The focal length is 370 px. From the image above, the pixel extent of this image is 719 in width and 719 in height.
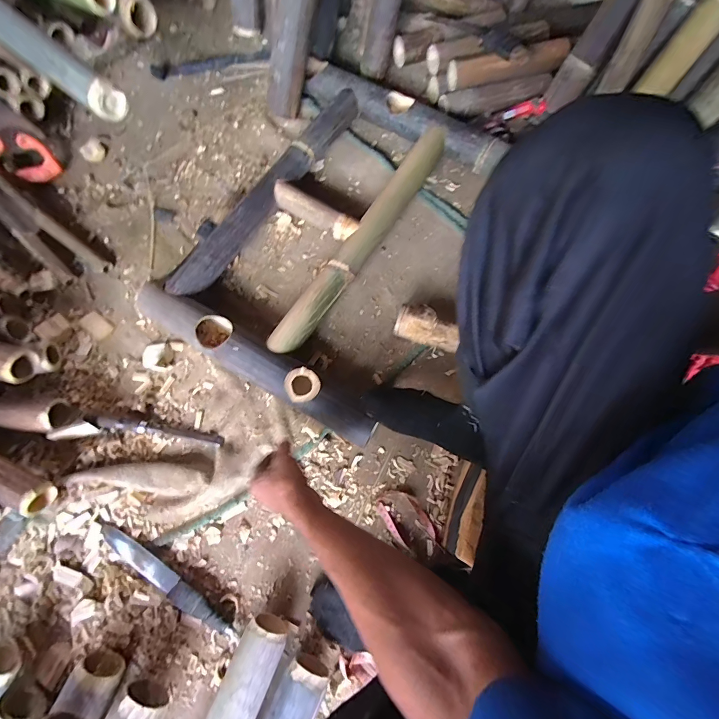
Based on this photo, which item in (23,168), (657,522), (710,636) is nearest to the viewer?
(710,636)

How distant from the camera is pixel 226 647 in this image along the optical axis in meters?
0.562

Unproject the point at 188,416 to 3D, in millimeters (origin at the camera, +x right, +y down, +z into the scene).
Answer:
(-310, 103, 670)

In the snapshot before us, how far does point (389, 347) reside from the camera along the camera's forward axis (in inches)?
27.97

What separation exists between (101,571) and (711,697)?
73.7cm

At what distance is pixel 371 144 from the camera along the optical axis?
0.857 meters

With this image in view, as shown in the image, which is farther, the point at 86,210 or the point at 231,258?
the point at 86,210

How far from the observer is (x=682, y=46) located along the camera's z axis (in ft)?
2.182

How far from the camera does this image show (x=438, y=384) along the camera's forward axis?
68.4 cm

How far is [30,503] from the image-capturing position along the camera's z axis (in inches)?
21.43

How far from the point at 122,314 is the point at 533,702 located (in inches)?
32.20

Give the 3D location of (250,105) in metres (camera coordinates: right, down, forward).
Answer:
(-0.260, -0.608, 0.883)

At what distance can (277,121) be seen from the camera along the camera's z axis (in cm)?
86.6

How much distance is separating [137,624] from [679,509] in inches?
27.74

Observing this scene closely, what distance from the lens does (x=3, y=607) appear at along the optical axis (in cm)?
58.1

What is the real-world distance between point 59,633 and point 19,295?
585 mm

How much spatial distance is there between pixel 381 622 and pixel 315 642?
356 mm

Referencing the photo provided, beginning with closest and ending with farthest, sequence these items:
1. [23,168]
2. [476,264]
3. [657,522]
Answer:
[657,522] → [476,264] → [23,168]

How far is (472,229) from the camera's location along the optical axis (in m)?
0.270

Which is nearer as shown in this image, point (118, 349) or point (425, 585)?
point (425, 585)

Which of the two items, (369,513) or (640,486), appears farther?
(369,513)

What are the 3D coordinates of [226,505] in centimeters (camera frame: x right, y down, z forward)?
(-22.7, 24.7, 62.8)

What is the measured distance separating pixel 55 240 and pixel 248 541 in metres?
0.708
